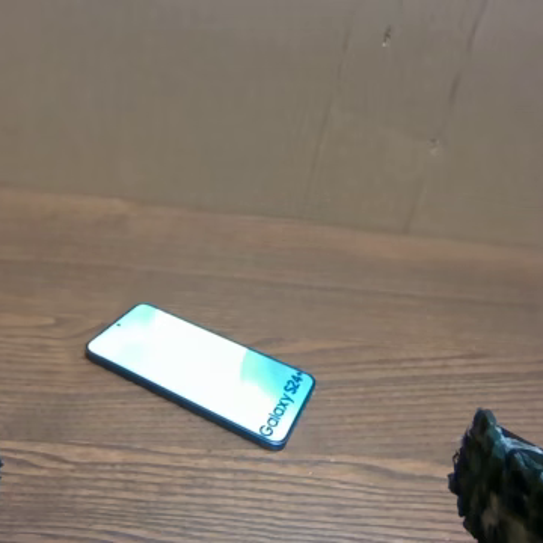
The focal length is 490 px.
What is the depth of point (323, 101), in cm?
57.6
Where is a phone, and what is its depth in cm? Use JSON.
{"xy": [239, 386], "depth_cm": 34.2}
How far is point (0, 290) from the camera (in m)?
0.410
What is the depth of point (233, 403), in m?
0.329
